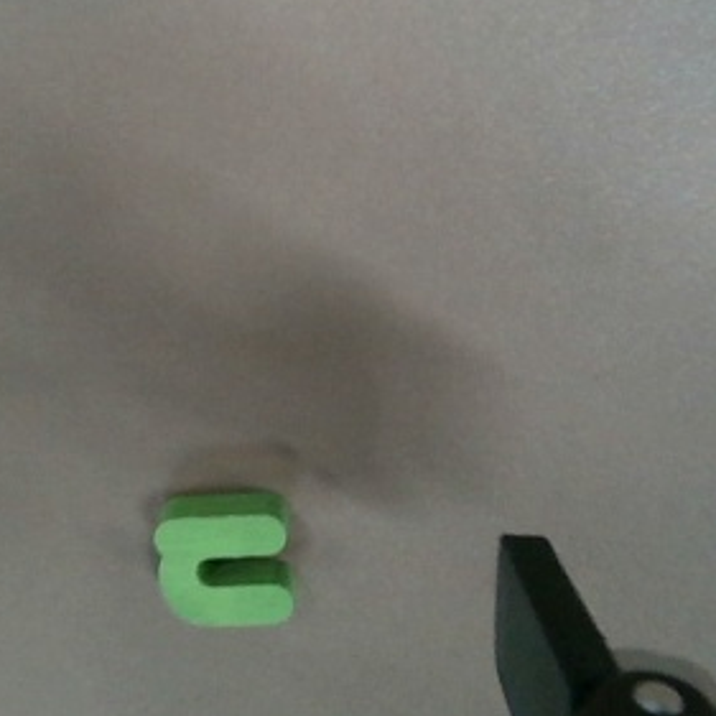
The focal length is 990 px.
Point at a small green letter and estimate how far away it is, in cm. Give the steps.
Pixel: (222, 577)
Edge pixels: (219, 496), (227, 625)
Apparent size = sqrt((227 - 219)**2 + (625 - 496)**2) = 129 px
Actual size ~ 2.5 cm
Distance = focal length * actual size / apparent size = 990 * 2.5 / 129 = 19.2 cm
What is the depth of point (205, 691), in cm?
19.5
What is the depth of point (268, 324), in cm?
17.5
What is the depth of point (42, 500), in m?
0.19
